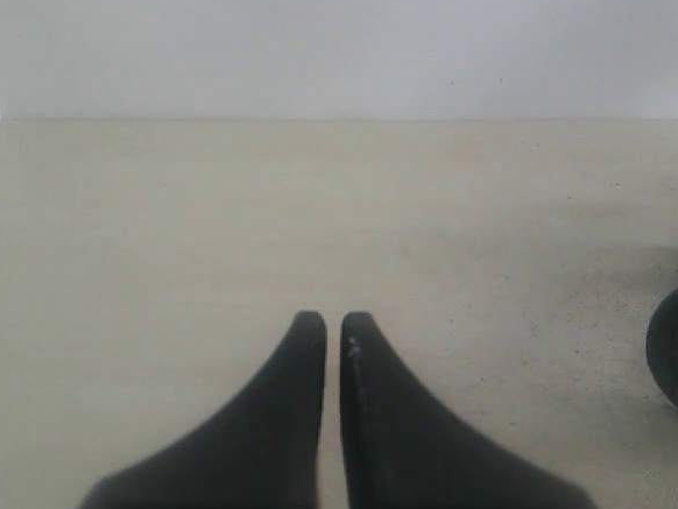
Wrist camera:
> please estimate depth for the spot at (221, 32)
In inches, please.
About 21.9 in
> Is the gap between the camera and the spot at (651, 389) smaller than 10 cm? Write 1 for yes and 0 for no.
0
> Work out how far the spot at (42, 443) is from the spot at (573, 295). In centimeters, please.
About 32.3 cm
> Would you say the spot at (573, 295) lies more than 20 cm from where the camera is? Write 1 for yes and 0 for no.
1
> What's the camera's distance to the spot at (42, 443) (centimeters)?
About 30.6 cm
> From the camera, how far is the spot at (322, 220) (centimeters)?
About 46.0 cm
